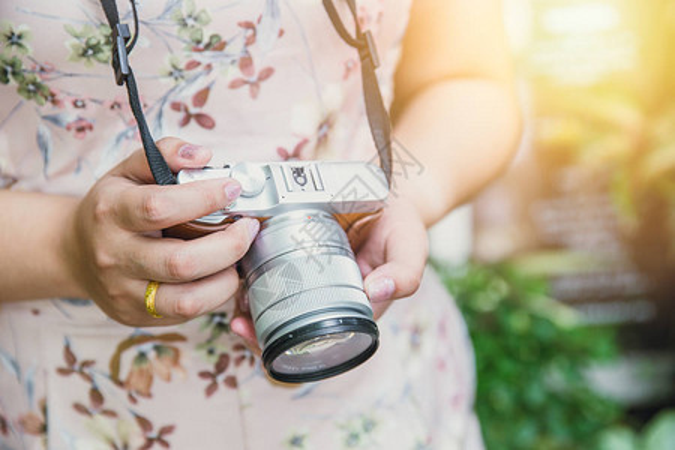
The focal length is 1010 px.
Prompt: How much is the width of the digital camera near [302, 261] (millimeters)?
Response: 113 mm.

Prompt: Need to know how long the lens glass element near [321, 353] is before moving on. Report lengths in millimeters.
Response: 57 mm.

Prompt: What is the direct line distance between the lens glass element near [321, 353] and the digital camera near [302, 261] (millimeters)?
Response: 62 mm.

